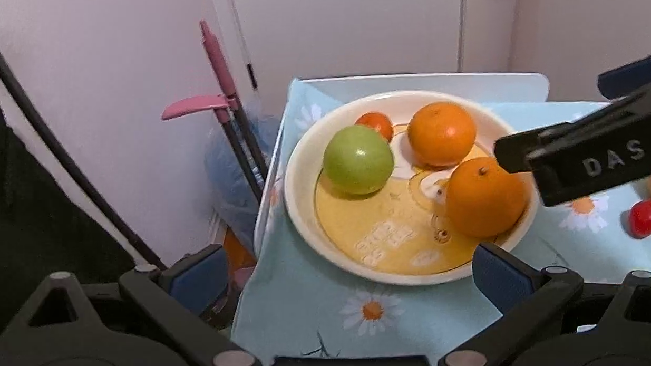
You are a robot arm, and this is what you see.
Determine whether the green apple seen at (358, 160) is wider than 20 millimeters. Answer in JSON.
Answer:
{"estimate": true}
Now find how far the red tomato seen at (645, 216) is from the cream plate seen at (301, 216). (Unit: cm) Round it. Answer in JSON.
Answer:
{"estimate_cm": 29}
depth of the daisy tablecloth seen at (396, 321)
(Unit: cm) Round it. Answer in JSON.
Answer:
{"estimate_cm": 26}
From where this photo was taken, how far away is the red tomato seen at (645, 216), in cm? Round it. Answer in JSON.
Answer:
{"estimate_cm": 26}
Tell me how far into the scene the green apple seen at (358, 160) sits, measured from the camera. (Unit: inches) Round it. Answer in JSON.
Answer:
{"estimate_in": 12}
